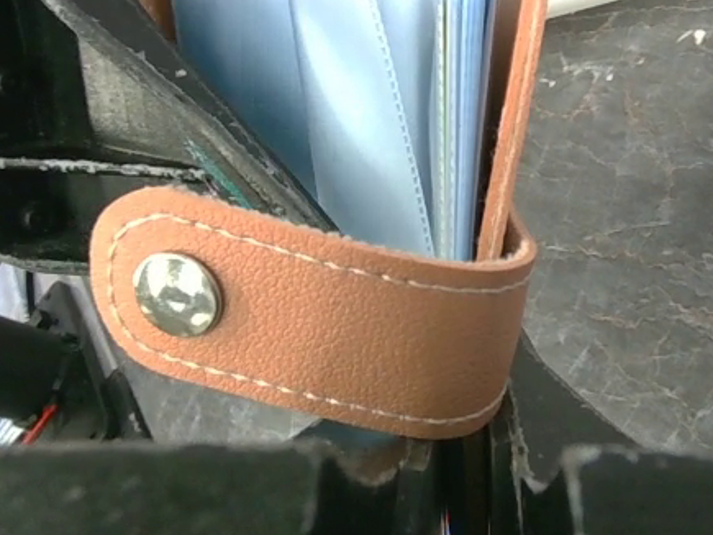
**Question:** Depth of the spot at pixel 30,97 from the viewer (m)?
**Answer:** I'd say 0.156 m.

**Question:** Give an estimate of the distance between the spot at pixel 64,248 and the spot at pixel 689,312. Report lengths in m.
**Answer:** I get 0.195 m.

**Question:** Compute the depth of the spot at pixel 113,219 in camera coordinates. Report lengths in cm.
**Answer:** 7.6 cm, roughly.

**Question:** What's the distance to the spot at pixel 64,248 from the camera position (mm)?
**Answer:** 160 mm from the camera.

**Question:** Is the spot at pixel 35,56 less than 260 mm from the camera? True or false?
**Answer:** True

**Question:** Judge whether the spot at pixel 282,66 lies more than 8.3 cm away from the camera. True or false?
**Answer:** True

